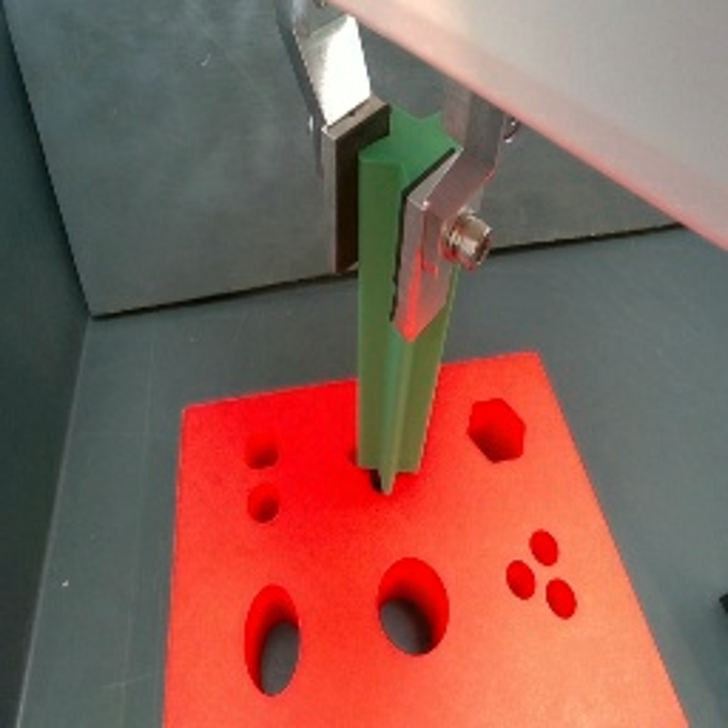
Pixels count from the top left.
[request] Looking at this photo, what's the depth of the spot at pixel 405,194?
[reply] It's 121 mm away.
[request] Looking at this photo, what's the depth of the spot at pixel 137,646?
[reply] It's 250 mm away.
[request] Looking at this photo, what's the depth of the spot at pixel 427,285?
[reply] It's 132 mm away.
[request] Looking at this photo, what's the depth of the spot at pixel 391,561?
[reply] It's 226 mm away.
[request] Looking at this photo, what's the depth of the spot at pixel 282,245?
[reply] It's 373 mm away.
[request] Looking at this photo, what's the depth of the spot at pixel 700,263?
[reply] It's 413 mm away.
